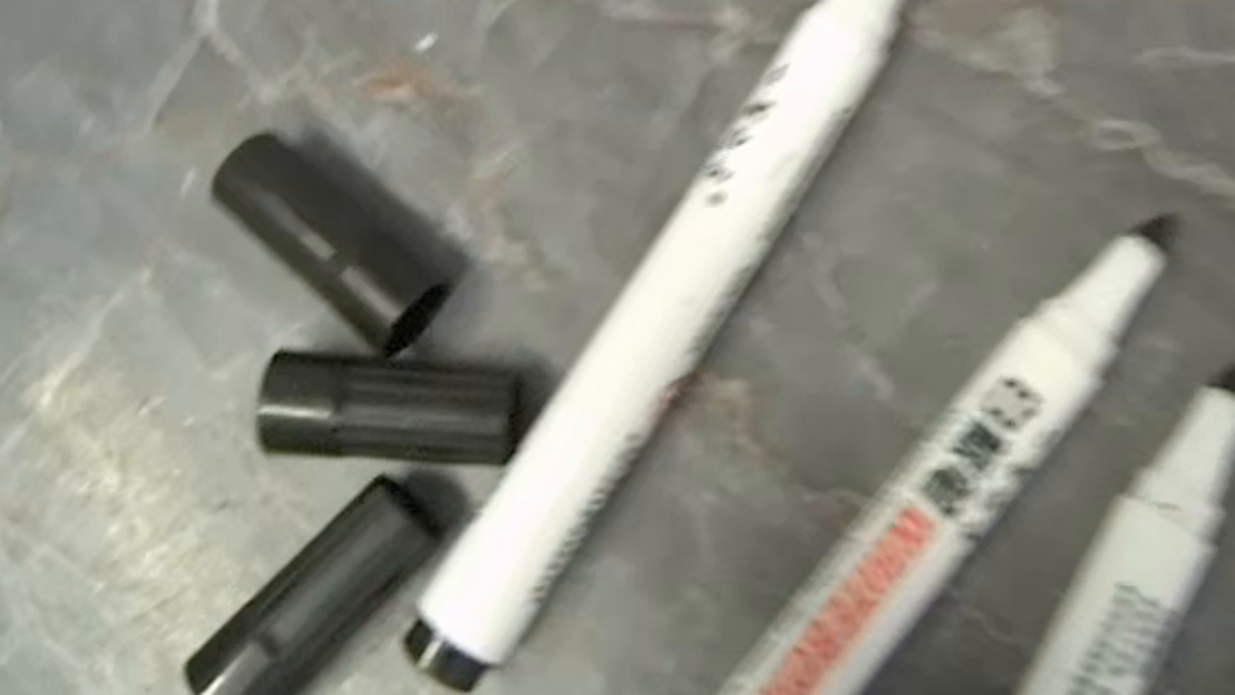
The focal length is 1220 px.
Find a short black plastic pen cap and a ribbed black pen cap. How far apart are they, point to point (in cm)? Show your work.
Short black plastic pen cap: pixel (262, 657), depth ≈ 16.1 cm
Ribbed black pen cap: pixel (335, 408), depth ≈ 16.7 cm
Offset in the image plane ≈ 3.1 cm
Depth offset = 16.7 - 16.1 = 0.6 cm
Straight-line distance = sqrt(offset in the image plane^2 + depth offset^2) = sqrt(3.1^2 + 0.6^2) = 3.2 cm
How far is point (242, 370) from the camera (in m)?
0.179
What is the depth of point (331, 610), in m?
0.164
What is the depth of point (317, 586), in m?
0.163
